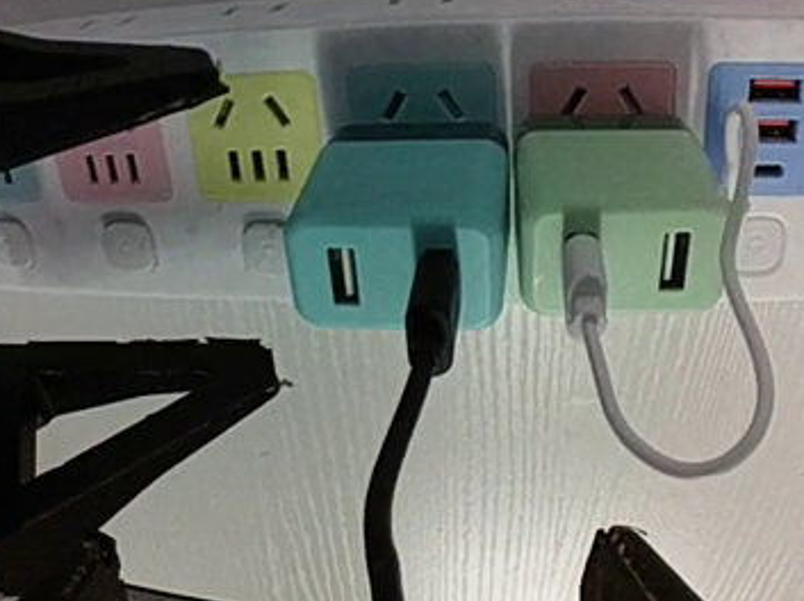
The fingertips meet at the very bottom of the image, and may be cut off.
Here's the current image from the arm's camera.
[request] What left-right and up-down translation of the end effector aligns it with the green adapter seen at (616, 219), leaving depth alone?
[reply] right 4.8 cm, then up 2.3 cm
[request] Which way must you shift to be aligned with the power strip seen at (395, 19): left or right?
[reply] right
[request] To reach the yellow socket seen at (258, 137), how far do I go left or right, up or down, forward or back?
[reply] left 2.2 cm, then up 1.4 cm, then forward 11.6 cm
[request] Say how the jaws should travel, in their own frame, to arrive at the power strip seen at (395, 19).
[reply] right 1.1 cm, then up 4.4 cm, then forward 11.2 cm
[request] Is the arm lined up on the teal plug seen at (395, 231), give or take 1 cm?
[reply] no
